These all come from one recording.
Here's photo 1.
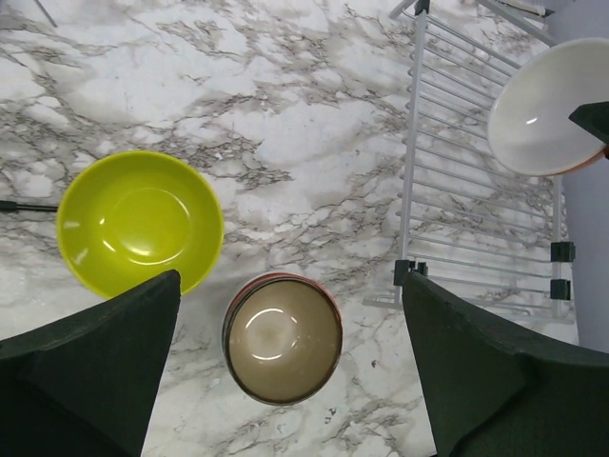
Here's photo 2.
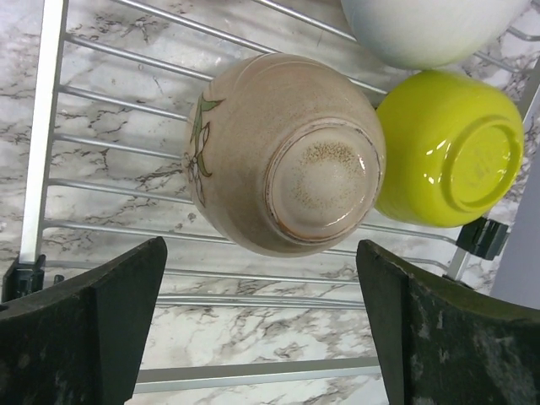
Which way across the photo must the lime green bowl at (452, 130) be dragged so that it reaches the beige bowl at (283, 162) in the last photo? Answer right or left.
Left.

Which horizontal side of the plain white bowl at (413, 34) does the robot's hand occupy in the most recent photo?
Left.

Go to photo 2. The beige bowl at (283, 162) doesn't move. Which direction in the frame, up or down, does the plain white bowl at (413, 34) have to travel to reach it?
Down.

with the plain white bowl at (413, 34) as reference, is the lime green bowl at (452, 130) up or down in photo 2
Down.

